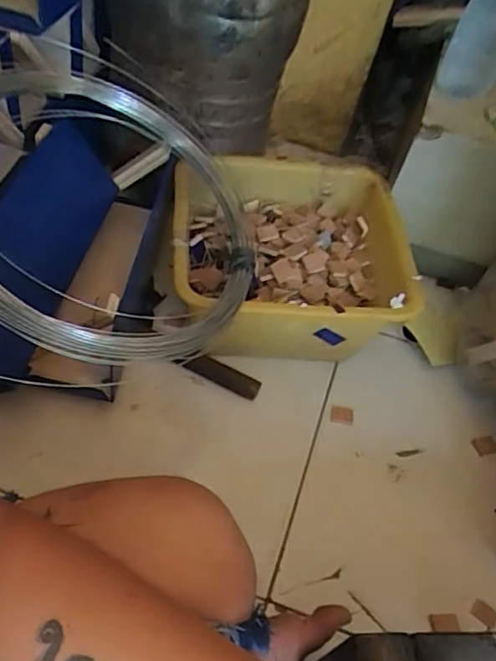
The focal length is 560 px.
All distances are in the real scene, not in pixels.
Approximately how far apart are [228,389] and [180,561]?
1.141 feet

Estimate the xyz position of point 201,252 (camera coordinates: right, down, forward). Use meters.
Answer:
(-0.065, -0.095, 0.742)

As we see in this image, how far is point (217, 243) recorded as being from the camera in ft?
2.502

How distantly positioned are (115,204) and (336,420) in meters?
0.416

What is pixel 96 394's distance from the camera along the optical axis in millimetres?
611

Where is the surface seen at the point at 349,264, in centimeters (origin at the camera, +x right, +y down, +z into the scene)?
(11.8, -7.3, 73.8)

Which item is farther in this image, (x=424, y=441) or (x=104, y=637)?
(x=424, y=441)

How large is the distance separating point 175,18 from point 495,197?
0.432m

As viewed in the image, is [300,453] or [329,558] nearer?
[329,558]

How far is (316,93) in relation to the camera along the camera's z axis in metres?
1.034

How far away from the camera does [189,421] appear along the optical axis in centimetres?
63.3

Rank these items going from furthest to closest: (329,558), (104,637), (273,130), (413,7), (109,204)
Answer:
(273,130), (413,7), (109,204), (329,558), (104,637)

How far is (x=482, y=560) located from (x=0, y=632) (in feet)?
1.690

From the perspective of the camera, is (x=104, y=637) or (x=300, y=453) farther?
(x=300, y=453)

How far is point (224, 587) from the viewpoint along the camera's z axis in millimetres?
336

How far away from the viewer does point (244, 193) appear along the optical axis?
805mm

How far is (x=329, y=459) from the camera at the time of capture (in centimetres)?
63.5

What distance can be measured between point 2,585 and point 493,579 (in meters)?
0.519

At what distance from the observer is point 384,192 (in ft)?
2.635

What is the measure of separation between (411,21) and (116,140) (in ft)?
1.695

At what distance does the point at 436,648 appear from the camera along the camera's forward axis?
0.311 m

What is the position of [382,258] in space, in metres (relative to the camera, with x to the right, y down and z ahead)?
(0.159, -0.081, 0.752)

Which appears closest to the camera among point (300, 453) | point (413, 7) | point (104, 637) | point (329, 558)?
point (104, 637)
